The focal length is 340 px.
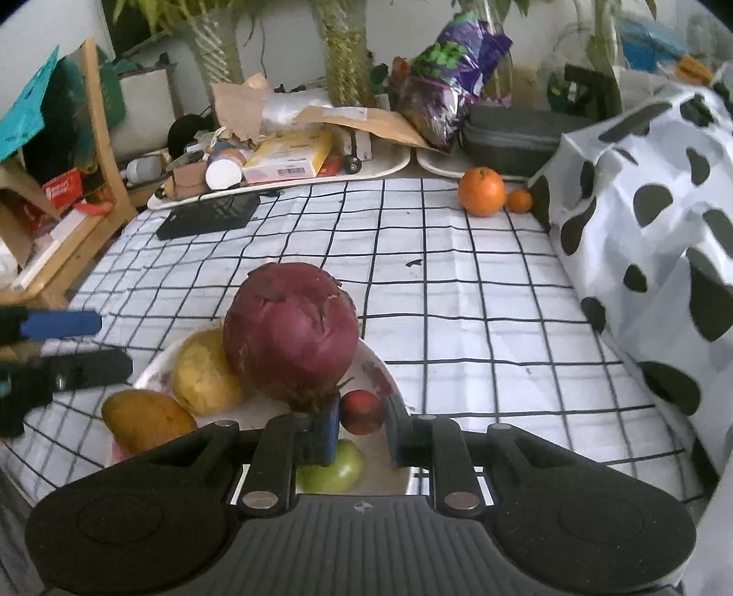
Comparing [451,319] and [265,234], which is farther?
[265,234]

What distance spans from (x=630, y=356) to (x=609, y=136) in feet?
0.720

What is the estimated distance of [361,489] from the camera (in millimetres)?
170

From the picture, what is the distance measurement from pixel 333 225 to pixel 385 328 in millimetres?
155

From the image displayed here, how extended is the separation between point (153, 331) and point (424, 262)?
26.5cm

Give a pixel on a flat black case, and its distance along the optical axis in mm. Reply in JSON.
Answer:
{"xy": [208, 215], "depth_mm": 404}

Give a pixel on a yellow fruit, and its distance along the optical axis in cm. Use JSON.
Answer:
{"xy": [204, 373], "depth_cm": 18.5}

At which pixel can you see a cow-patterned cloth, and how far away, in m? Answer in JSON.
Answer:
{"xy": [642, 206], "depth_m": 0.216}

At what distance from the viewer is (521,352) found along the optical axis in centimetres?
22.5

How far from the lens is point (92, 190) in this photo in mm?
657

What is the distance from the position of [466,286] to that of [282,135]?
388 millimetres

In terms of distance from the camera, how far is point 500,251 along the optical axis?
29.7 cm

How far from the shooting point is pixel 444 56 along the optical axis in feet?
1.112

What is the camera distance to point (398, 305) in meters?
0.268

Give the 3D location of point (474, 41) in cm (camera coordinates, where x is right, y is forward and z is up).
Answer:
(14.5, 31.9, 36.1)

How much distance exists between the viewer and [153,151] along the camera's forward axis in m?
0.815

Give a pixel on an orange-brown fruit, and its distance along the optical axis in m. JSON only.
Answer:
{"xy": [146, 419], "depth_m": 0.171}

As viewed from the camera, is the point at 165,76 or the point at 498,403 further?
the point at 165,76

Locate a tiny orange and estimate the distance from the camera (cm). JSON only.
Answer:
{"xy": [518, 200], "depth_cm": 32.7}

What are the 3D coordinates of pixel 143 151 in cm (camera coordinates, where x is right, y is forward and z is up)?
(-67.2, 80.0, 51.4)

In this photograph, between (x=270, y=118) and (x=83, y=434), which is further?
(x=270, y=118)

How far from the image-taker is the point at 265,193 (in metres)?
0.425

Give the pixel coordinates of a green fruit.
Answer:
(336, 468)
